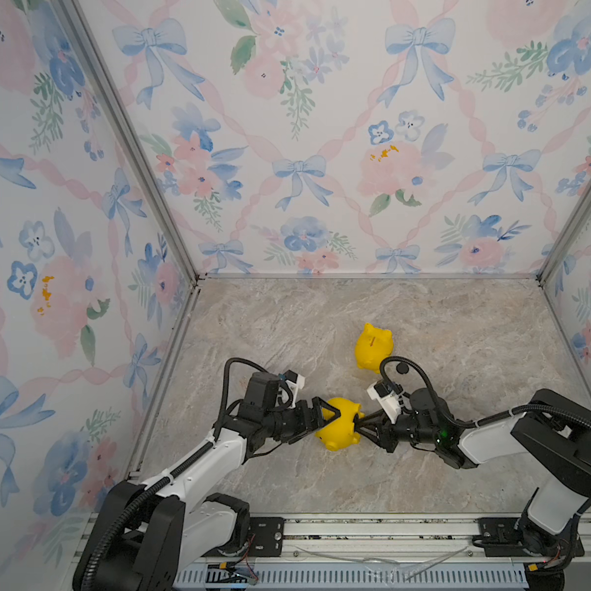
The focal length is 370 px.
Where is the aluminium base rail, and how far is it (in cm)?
(363, 545), 75.2 cm
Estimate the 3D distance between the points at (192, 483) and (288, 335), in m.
0.622
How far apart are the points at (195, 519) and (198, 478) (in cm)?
12.5
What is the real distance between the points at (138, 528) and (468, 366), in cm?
83.0
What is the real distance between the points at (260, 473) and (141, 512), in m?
0.406
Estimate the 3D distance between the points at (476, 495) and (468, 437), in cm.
24.3
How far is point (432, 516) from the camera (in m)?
0.796
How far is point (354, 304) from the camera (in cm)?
116.6
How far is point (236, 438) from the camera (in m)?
0.609
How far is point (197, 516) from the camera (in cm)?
58.2
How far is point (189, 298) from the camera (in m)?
1.235
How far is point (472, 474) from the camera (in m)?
0.844
